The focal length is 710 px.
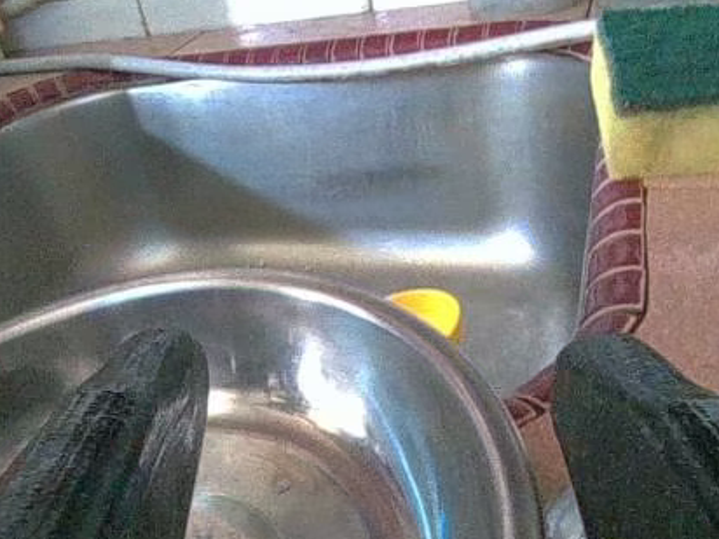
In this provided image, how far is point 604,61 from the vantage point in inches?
10.39

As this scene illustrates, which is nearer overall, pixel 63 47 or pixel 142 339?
pixel 142 339

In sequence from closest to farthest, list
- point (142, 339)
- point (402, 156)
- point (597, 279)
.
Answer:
point (142, 339)
point (597, 279)
point (402, 156)

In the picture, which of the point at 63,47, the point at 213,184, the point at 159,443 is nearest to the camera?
the point at 159,443

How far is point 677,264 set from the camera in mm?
192

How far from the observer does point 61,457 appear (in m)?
0.065

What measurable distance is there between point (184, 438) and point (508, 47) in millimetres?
341

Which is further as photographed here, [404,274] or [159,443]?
[404,274]

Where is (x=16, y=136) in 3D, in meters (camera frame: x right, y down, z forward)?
(-0.233, -0.090, 0.476)

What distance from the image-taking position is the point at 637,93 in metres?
0.231

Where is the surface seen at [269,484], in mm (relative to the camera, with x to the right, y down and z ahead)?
(-20, 48, 154)

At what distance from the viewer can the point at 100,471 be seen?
6.5 centimetres

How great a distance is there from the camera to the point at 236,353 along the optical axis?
0.172 metres

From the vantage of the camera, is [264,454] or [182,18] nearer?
[264,454]

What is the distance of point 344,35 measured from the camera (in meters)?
0.463

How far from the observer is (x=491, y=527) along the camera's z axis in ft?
0.328

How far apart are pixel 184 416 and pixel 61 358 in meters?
0.102

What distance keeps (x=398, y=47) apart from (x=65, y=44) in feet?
1.031

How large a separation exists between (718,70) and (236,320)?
0.175 metres

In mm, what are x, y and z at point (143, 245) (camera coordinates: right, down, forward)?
(-165, -18, 533)

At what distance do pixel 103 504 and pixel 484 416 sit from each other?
0.226ft

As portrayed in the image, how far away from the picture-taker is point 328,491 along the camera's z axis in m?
0.149

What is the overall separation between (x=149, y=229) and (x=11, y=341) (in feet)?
1.230
